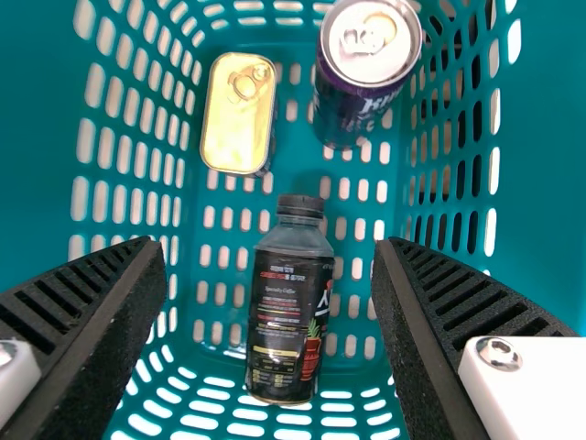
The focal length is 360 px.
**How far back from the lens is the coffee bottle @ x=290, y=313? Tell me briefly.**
0.269 m, roughly.

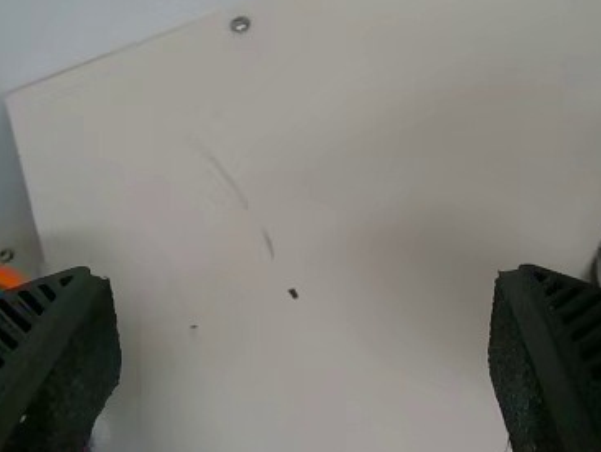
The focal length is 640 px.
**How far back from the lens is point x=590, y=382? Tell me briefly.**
0.085 m, roughly.

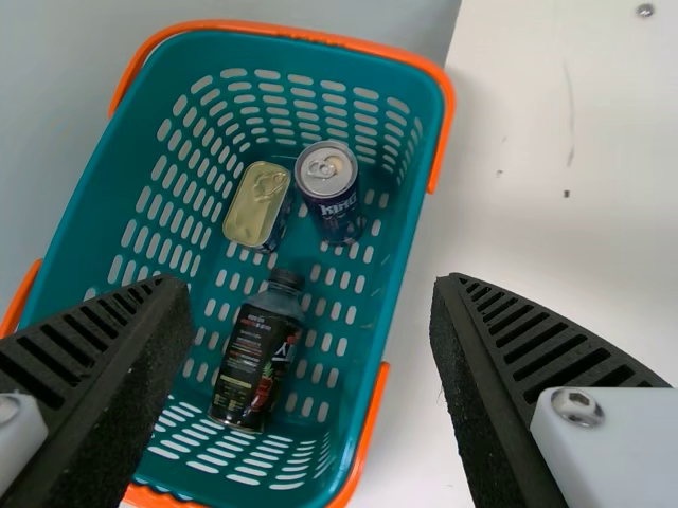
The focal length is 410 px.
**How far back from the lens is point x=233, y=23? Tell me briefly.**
0.375 m, roughly.

